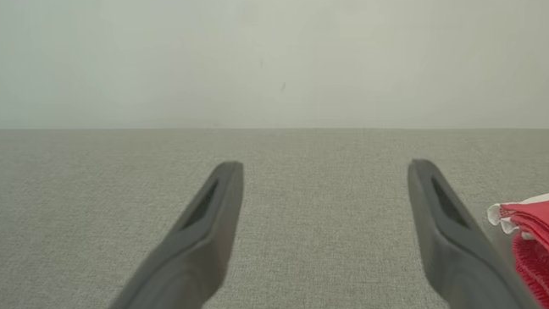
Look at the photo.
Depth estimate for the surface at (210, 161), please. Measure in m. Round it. The depth is 0.43 metres.
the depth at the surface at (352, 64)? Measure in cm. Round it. Looks like 59 centimetres.
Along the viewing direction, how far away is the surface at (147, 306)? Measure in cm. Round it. Around 7 centimetres.
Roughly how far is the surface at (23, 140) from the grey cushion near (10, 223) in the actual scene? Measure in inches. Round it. ~7 inches
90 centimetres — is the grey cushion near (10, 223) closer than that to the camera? yep
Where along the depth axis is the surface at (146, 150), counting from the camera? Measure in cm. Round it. Depth: 46 centimetres.
